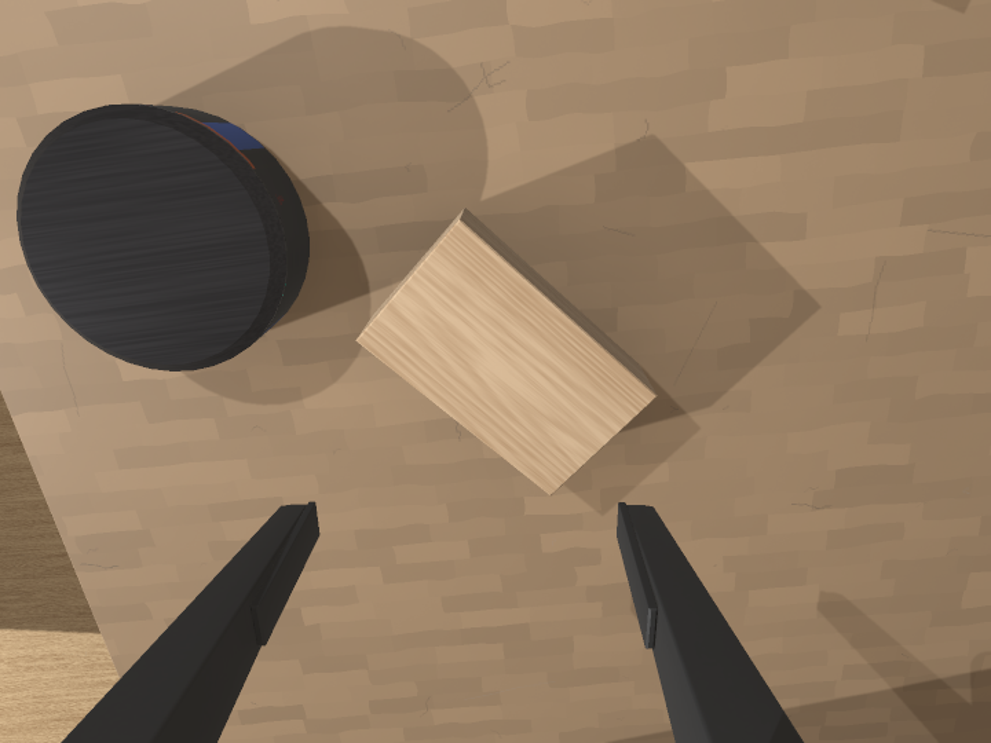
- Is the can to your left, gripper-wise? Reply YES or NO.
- YES
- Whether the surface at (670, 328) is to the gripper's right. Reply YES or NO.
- YES
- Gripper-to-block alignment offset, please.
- right by 0.007 m, up by 0.003 m
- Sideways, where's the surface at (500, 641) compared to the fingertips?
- right by 0.005 m
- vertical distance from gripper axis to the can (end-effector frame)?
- up by 0.044 m
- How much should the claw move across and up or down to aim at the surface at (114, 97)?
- left by 0.127 m, up by 0.085 m
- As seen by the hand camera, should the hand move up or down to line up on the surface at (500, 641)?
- down
